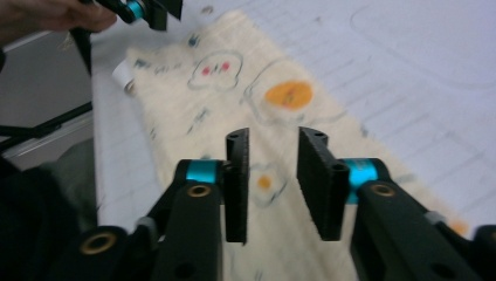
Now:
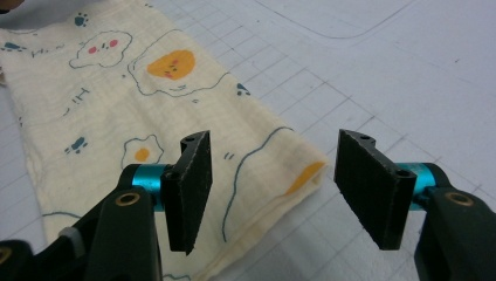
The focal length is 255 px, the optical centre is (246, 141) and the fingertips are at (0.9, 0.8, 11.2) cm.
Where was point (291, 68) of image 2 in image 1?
[411, 112]
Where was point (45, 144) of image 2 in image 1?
[173, 157]
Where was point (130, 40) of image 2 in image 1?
[241, 63]
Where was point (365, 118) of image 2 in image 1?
out of view
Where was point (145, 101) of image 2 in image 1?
[264, 129]
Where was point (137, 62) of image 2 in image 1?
[253, 88]
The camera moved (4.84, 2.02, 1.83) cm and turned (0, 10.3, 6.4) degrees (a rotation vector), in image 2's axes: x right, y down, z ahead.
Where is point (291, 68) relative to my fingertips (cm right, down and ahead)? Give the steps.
Same point in image 1: (411, 112)
Lens distortion: small
Without the rotation = (411, 112) rotated by (0, -10.3, -6.4) degrees = (349, 100)
Parallax in x = 349 − 291 = 58 px
Pixels from centre = 349 − 246 = 103 px
Depth = (focal length × move right − pixels from centre × move ahead) / parallax = (255 × 4.84 − 103 × 1.83) / 58 = (1234.2 − 188.49) / 58 = 1045.71 / 58 = 18.0 cm
Right of the camera = (x − centre x) × depth / focal length = (291 − 246) × 18.0 / 255 = 3.2 cm
Down from the camera = (y − centre y) × depth / focal length = (68 − 141) × 18.0 / 255 = -5.2 cm
From the fingertips = (right, down, depth) − fingertips = (3.2, -5.2, 18.0) − (0.9, 0.8, 11.2) = (2.3, -6.0, 6.8) cm
If I closed now, would that point be between the fingertips? no
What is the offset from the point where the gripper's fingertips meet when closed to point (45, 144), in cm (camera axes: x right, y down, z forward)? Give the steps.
Same point in image 1: (173, 157)
Lens distortion: small
Without the rotation = (173, 157) rotated by (0, -10.3, -6.4) degrees = (123, 169)
Parallax in x = 123 − 45 = 78 px
Pixels from centre = 123 − 246 = -123 px
Depth = (focal length × move right − pixels from centre × move ahead) / parallax = (255 × 4.84 − (-123) × 1.83) / 78 = (1234.2 − (-225.09)) / 78 = 1459.29 / 78 = 18.7 cm
Right of the camera ≈ -15.0 cm
Down from the camera ≈ 0.3 cm
From the fingertips = (right, down, depth) − fingertips = (-15.0, 0.3, 18.7) − (0.9, 0.8, 11.2) = (-15.9, -0.5, 7.5) cm
If I closed now, would that point be between the fingertips? no
